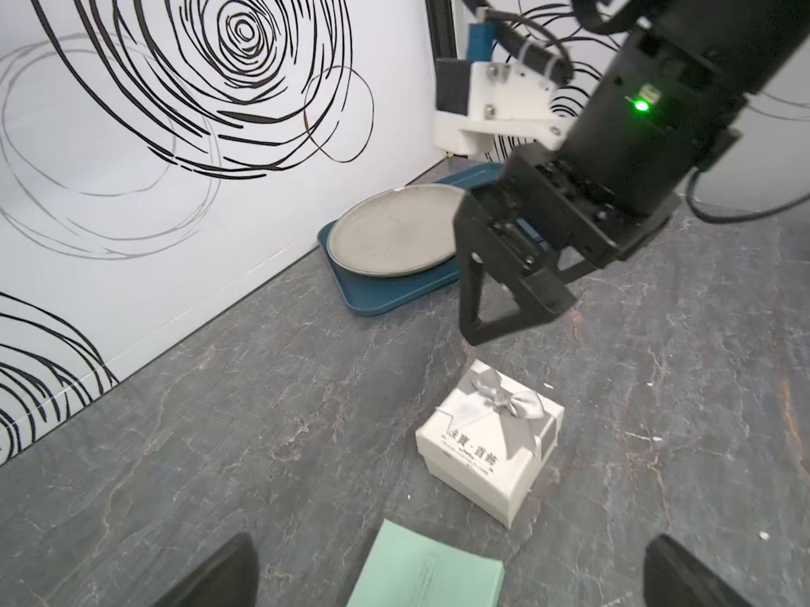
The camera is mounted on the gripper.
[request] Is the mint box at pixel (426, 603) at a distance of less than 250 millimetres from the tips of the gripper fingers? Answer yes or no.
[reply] yes
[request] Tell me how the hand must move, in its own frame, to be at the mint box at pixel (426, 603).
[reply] 15 millimetres left, 145 millimetres down, 70 millimetres forward
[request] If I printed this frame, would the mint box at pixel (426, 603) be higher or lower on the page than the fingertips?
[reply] lower
